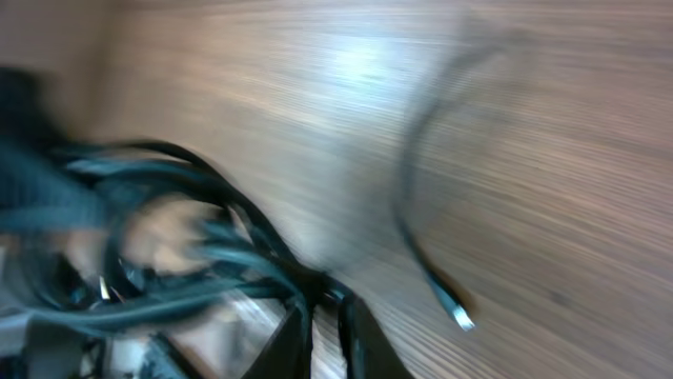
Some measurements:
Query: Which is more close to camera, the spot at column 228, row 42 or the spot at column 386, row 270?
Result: the spot at column 386, row 270
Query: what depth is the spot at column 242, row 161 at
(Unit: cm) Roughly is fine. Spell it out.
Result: forty-two centimetres
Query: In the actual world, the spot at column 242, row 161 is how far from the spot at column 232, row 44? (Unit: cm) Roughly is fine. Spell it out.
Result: sixteen centimetres
